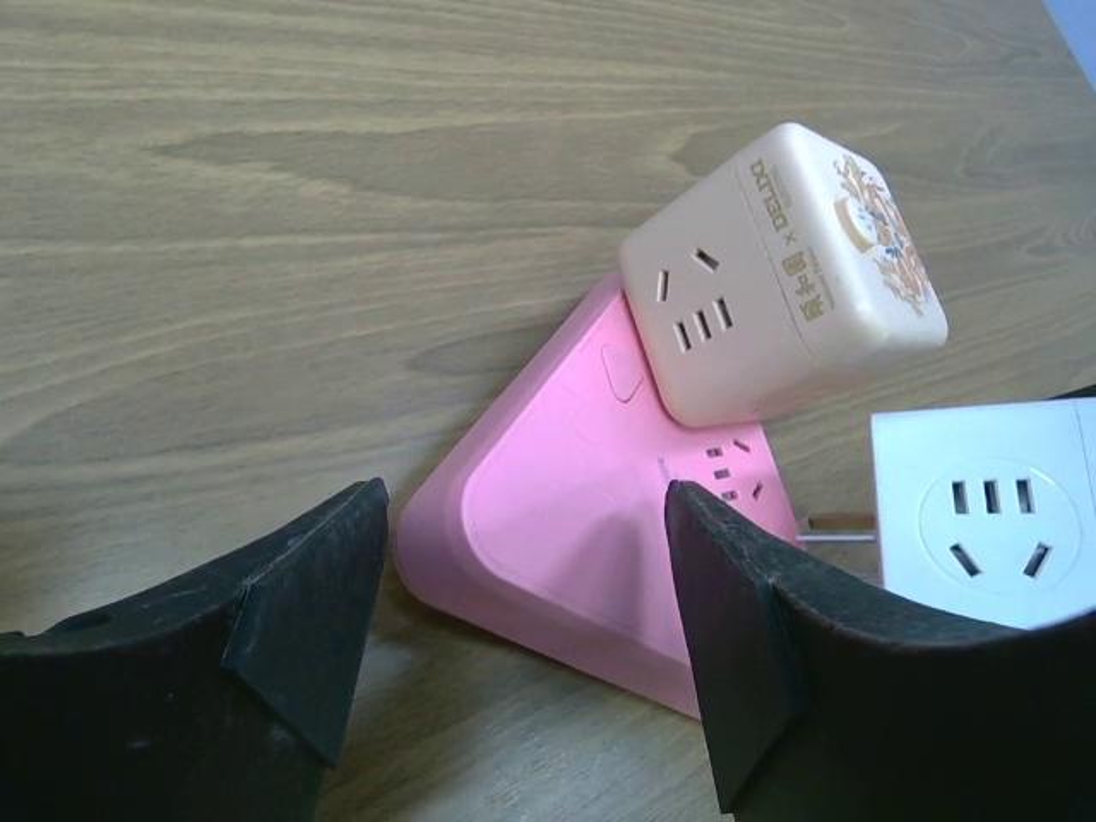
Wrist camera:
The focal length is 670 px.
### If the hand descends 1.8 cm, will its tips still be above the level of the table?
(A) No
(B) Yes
B

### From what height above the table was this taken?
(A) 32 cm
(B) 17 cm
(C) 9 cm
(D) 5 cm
B

